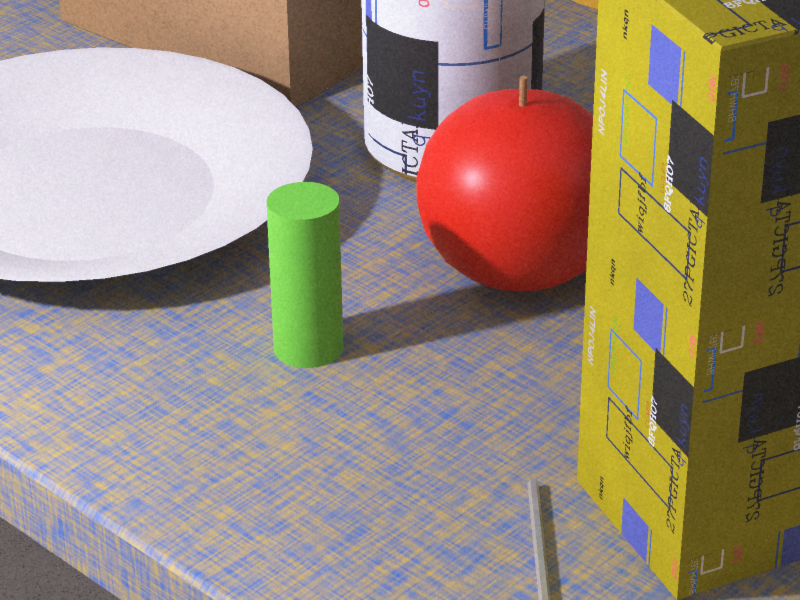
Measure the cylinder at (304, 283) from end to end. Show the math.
True span ≈ 6.1 cm
Edge pixels: (302, 182), (307, 367)
Span in the image = √((307 - 302)² + (367 - 182)²) = 185 px
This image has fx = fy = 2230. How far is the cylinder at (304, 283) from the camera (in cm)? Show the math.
Distance from the camera = focal length · true span / span in the image = 2230 · 6.1 / 185 = 73.5 cm
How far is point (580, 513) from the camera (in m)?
0.66
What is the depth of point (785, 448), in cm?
61.2
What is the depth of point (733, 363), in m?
0.59
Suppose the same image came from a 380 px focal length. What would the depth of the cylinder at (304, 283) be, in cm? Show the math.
Distance from the camera = focal length · true span / span in the image = 380 · 6.1 / 185 = 12.5 cm
